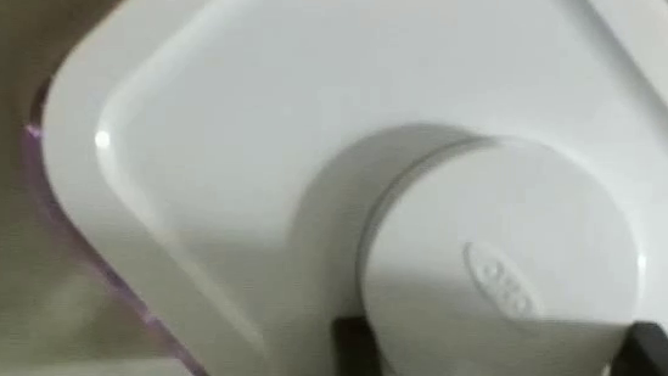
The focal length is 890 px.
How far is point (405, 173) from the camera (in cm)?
15.9
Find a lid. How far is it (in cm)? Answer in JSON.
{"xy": [392, 117], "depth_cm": 15.9}
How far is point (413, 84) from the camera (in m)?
0.158
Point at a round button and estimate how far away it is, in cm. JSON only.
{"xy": [500, 261], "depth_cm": 15.6}
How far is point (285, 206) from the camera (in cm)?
16.3
